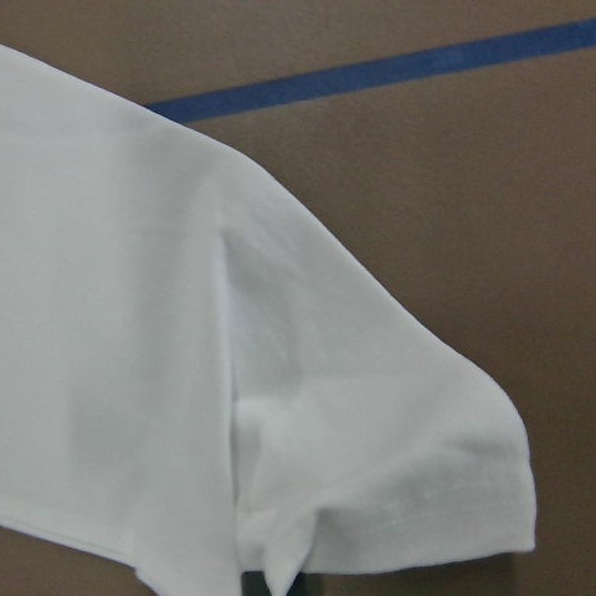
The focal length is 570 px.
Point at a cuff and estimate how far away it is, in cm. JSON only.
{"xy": [385, 497], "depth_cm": 17.0}
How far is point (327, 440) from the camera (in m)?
0.182
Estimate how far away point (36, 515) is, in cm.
20.1
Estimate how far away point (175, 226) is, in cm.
20.7
